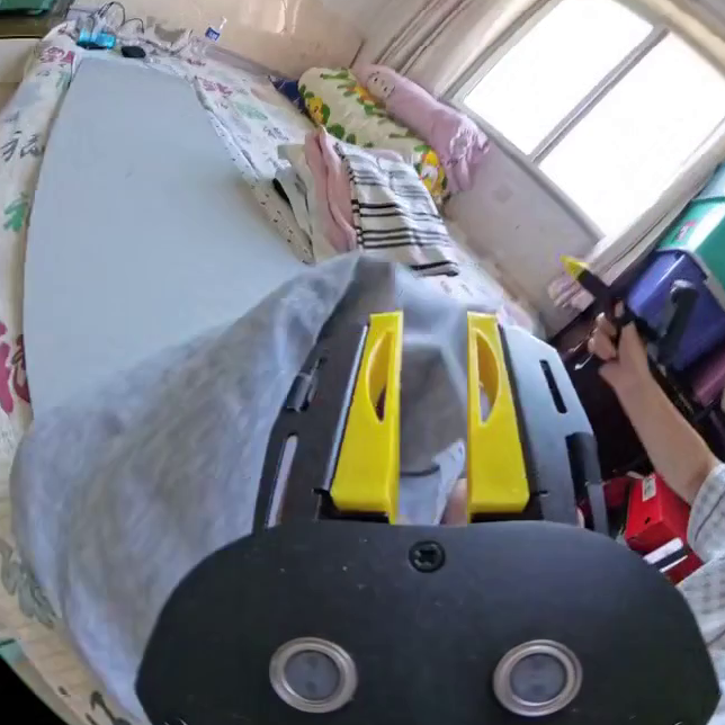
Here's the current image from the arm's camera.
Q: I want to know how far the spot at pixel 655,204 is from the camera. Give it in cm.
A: 98.1 centimetres from the camera.
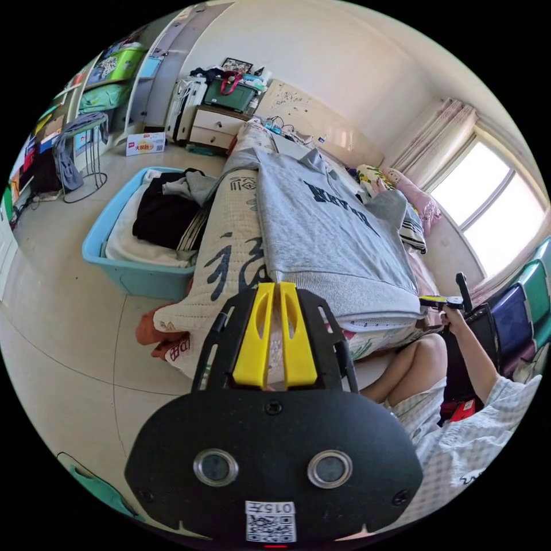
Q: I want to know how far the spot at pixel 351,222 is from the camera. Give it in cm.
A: 46.8 centimetres from the camera.
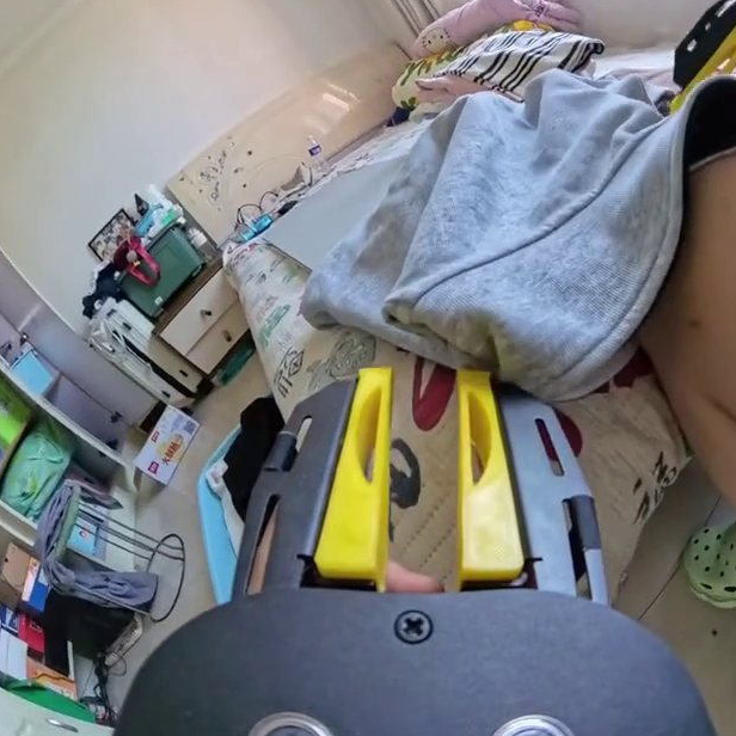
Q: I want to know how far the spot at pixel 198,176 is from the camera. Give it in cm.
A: 194.5 centimetres from the camera.
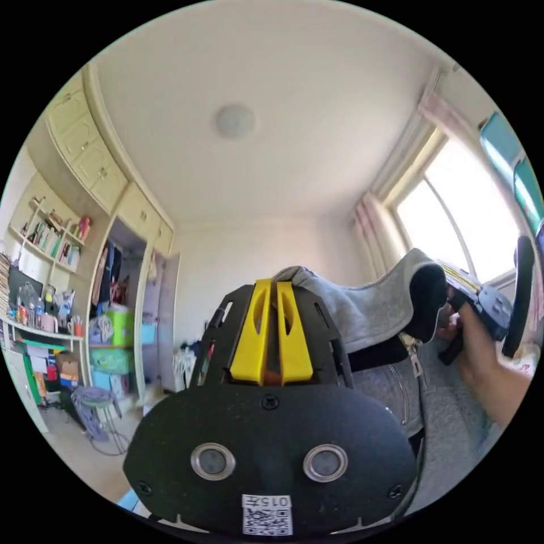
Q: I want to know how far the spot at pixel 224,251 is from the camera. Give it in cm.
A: 256.6 centimetres from the camera.
